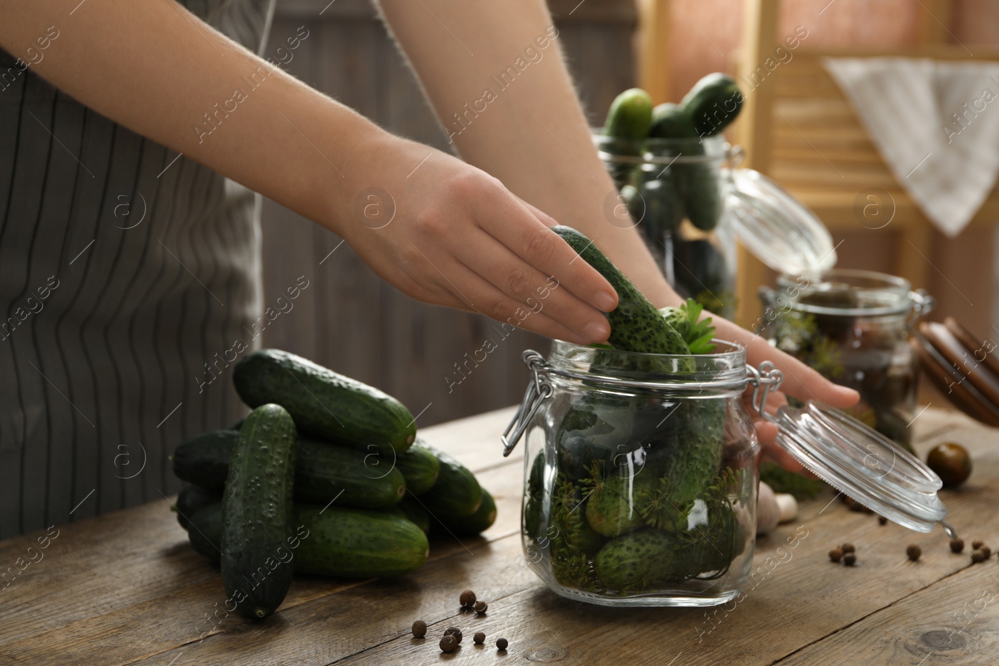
the metal wire clasp at (529,401) distance from viewpoint = 24.9in
the pile of cucumber at (319,484) depth (from camera) = 25.5in
measured depth of point (157,292) = 30.2in
the cucumber at (334,541) camera distance = 24.7in
the blurred glass jar in background at (677,211) camera depth = 32.9in
dist the glass jar lid at (855,459) to the pile of cucumber at (319,484) = 9.4in
